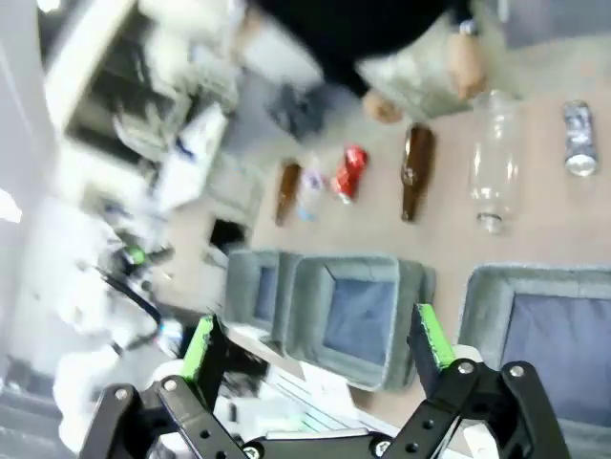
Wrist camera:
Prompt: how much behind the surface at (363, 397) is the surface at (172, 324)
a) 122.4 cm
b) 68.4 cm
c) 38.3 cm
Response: a

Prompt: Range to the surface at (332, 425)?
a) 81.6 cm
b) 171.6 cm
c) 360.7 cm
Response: a

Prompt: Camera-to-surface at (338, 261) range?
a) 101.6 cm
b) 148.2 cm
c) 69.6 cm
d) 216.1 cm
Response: c

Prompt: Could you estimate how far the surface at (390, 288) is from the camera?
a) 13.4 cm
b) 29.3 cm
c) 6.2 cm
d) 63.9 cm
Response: d

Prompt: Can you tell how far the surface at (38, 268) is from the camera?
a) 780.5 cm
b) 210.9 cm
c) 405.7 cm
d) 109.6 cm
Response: c

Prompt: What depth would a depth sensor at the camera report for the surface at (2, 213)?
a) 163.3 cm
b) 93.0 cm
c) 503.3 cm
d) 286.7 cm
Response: d

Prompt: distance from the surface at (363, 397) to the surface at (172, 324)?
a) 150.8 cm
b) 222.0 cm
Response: a

